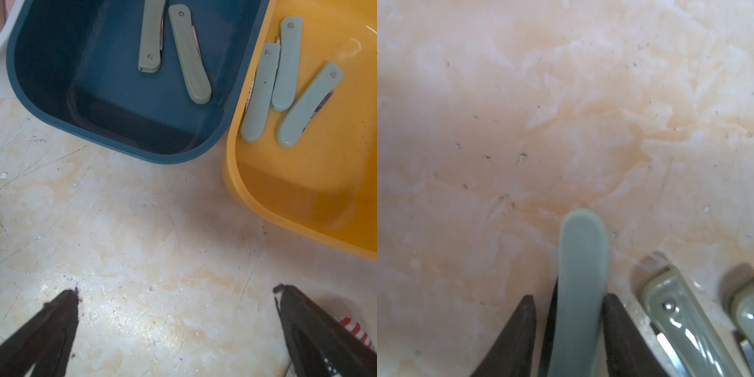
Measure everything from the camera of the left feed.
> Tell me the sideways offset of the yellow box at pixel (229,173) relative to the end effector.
Should be 3.7cm right.
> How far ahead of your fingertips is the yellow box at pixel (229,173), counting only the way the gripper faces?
Approx. 7.4cm.
